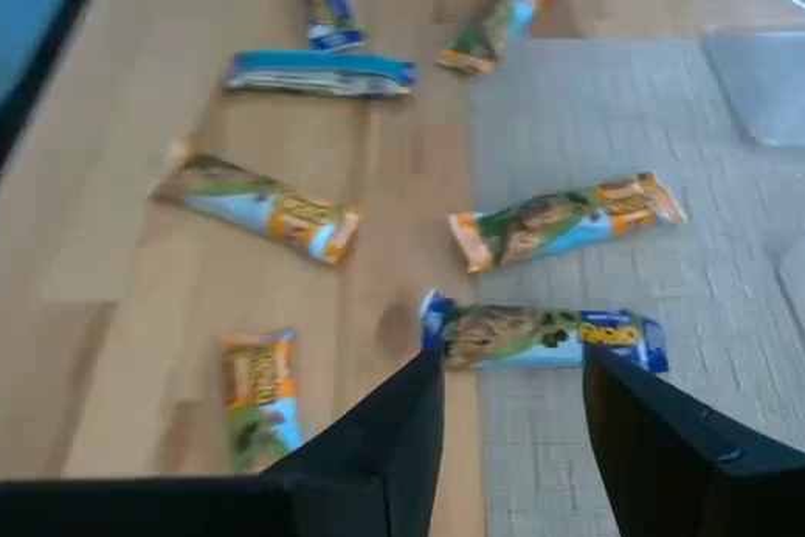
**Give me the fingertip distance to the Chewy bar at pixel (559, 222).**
20.0 cm

